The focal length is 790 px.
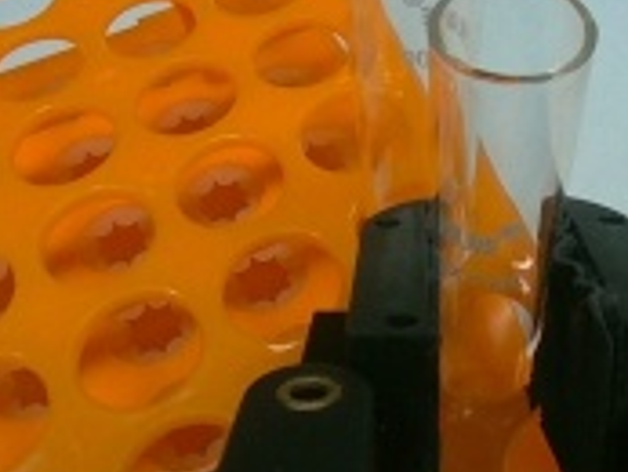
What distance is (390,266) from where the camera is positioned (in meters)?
0.085

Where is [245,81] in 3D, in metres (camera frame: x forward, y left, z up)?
(0.147, 0.012, 0.028)

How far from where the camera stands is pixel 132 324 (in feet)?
0.405

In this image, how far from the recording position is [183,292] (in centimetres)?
12.3

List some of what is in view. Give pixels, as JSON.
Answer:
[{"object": "clear glass test tube", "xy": [510, 150]}]

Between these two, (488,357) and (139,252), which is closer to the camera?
(488,357)

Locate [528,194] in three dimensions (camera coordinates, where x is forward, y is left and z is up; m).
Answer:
(0.070, -0.019, 0.004)

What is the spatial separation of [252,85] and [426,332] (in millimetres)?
84

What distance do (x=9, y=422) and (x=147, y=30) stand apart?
82 millimetres

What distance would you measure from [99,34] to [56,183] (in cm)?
3.5

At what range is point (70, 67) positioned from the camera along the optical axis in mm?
160

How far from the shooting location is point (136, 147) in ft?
0.466

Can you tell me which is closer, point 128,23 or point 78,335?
point 78,335

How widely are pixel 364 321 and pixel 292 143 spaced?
0.066 metres

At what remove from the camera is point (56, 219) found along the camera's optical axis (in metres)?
0.135

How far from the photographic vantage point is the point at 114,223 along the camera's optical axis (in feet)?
0.448

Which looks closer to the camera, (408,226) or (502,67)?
(502,67)

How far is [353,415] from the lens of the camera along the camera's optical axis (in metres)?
0.068
